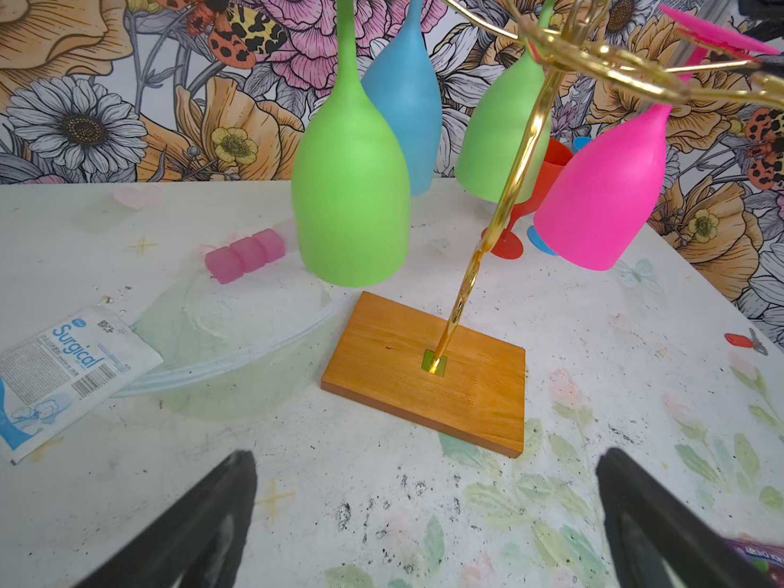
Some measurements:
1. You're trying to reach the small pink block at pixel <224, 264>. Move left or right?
Left
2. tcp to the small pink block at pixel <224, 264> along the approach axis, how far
Around 32.1 centimeters
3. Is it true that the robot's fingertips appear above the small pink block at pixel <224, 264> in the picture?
No
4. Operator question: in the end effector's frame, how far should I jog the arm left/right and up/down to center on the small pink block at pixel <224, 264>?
Left: 24.5 centimeters / down: 9.8 centimeters
